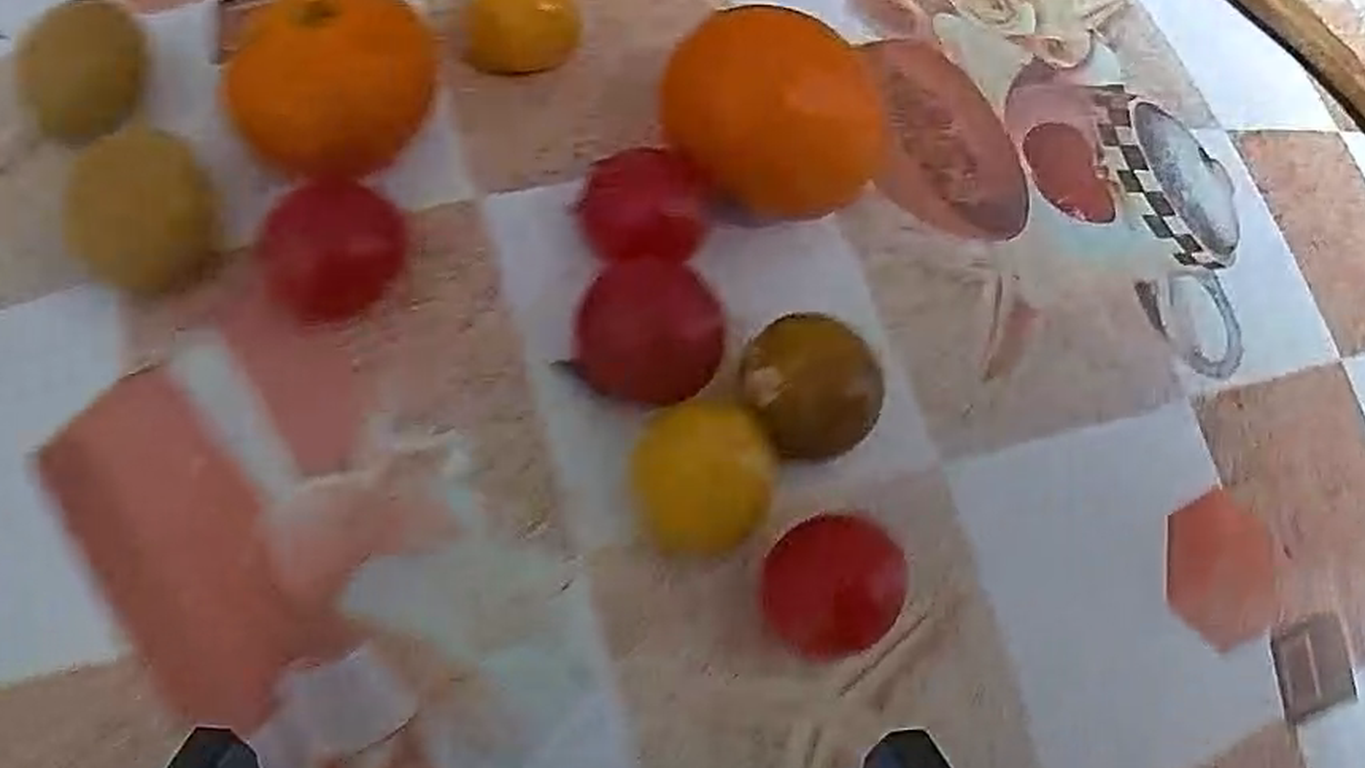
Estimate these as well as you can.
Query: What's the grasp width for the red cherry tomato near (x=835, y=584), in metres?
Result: Something like 0.021 metres.
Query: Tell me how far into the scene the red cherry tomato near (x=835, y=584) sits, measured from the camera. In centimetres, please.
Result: The red cherry tomato near (x=835, y=584) sits about 13.2 centimetres away.
